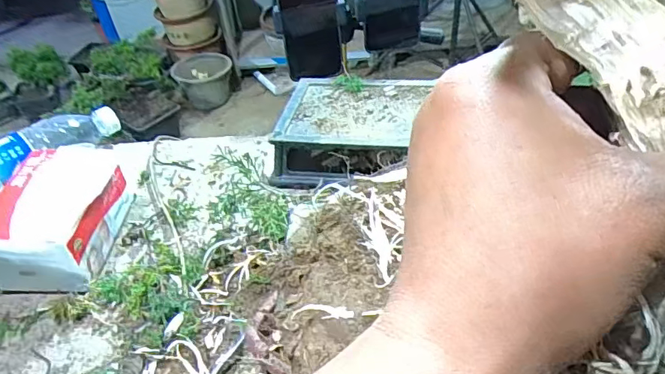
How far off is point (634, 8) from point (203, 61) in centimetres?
178.4

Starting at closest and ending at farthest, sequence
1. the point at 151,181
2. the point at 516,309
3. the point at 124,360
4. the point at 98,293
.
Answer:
1. the point at 516,309
2. the point at 124,360
3. the point at 98,293
4. the point at 151,181

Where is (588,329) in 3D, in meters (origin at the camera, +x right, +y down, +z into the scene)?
(0.066, 0.037, 0.129)

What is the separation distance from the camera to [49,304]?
43.1cm

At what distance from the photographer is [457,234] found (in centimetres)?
13.8

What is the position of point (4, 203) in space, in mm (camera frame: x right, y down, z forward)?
(-283, 15, 434)

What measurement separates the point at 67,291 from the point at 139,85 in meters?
1.266

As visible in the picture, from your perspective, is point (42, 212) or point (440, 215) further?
point (42, 212)

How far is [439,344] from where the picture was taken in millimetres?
131

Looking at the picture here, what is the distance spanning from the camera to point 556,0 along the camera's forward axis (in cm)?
15.0

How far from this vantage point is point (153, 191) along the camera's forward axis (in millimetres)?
538

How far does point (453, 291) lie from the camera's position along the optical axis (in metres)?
0.135

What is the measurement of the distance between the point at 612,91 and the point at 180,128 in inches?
63.83

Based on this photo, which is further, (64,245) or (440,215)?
(64,245)

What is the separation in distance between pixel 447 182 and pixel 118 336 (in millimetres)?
362

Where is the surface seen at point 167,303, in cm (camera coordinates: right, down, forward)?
(-13.6, 9.5, 41.2)

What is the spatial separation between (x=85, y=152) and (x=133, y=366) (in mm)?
232

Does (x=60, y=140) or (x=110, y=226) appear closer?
(x=110, y=226)

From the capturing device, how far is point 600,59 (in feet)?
0.511

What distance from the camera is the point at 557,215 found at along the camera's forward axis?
0.427ft

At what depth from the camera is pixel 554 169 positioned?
13.4 cm

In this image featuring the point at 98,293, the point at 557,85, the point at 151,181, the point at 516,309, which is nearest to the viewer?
the point at 516,309

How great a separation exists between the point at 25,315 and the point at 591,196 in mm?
462
